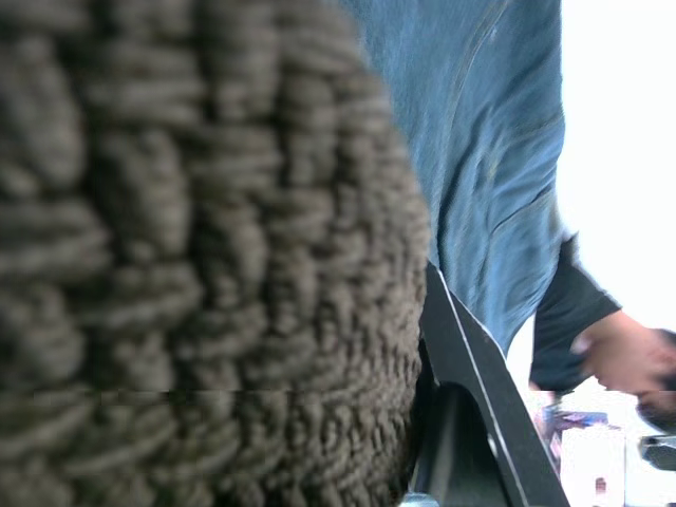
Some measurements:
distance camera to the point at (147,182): 0.037 m.
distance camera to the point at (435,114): 0.200 m.
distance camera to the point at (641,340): 0.858 m.
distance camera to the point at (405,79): 0.172 m.
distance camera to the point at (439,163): 0.208 m.
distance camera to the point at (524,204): 0.346 m.
